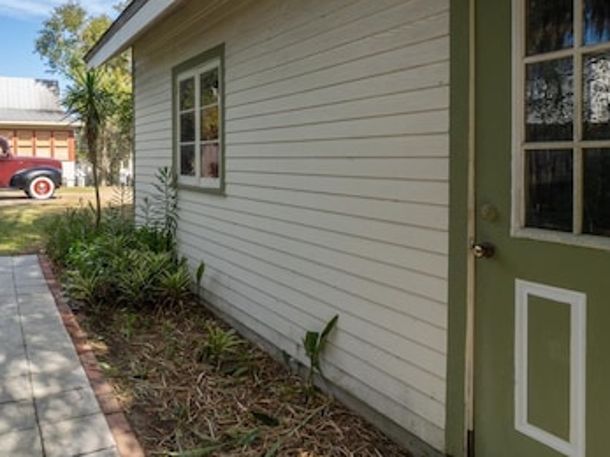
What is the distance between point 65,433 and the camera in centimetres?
227

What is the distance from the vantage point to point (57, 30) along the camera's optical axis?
22.8 m

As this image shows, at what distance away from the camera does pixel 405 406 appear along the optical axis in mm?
2416

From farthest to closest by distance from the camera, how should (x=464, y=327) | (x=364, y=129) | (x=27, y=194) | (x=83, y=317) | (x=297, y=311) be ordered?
(x=27, y=194)
(x=83, y=317)
(x=297, y=311)
(x=364, y=129)
(x=464, y=327)

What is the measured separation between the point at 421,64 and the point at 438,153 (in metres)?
0.40

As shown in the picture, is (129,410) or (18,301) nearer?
(129,410)

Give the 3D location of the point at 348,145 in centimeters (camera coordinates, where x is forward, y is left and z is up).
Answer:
(261, -22, 45)

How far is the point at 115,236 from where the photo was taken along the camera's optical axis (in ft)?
16.0

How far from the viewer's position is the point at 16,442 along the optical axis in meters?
2.17

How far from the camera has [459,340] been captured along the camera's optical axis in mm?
2111

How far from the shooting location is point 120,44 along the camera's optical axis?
15.6 feet

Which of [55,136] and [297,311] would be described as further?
[55,136]

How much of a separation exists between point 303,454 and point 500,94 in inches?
68.6

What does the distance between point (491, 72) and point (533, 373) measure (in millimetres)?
1086

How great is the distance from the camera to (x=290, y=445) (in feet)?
7.94

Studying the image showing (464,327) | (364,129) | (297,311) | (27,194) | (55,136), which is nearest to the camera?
(464,327)

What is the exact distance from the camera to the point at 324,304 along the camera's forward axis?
2.91 metres

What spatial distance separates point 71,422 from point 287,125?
6.76 ft

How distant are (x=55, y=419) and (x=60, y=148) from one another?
857 inches

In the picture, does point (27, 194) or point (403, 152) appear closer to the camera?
point (403, 152)

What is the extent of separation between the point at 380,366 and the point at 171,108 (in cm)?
348

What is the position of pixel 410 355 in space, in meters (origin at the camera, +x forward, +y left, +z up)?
(2.36, -0.45, -0.55)

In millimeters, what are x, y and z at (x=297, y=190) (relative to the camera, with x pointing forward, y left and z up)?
(3091, 59, 251)
